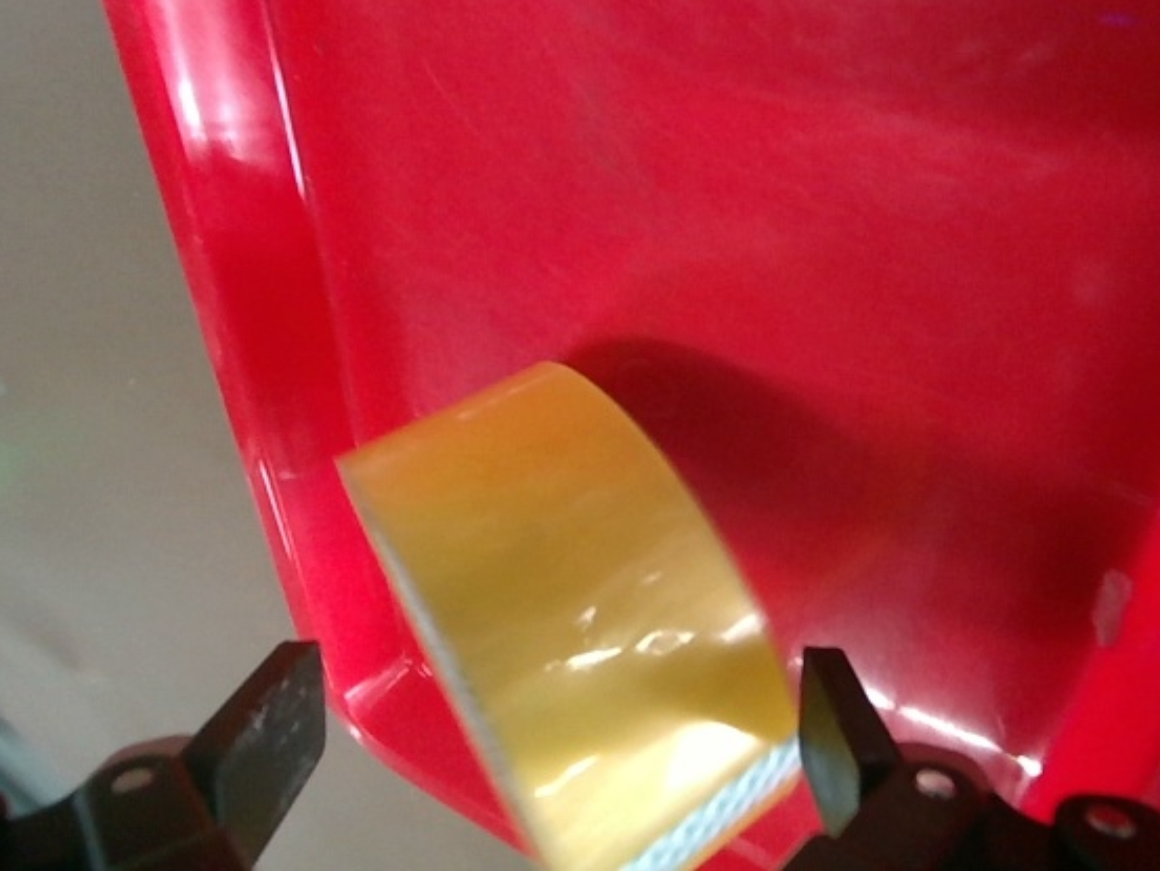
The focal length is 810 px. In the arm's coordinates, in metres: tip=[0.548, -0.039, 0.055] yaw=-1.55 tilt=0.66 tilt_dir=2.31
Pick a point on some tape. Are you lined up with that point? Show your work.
Tape: pixel (577, 599)
Going straight down, the gripper lands at: (570, 666)
Error right in the picture ≈ 0.007 m
Error up in the picture ≈ 0.027 m
Picture right, in the arm's axes = (cos(yaw), sin(yaw)) = (cos(-1.55), sin(-1.55)) = (0.021, -1.000)
Picture up, in the arm's axes = (-sin(yaw), cos(yaw)) = (1.000, 0.021)
Move = error right × picture right + error up × picture up = 0.007 × (0.021, -1.000) + 0.027 × (1.000, 0.021) = (0.027, -0.006) m
Goal = tip + move = (0.548, -0.039) + (0.027, -0.006) = (0.575, -0.045) m
Length of the move = √(0.027² + (-0.006)²) = 0.028 m
Lined up (within 0.02 m)? 0.028 ≥ 0.02, so no
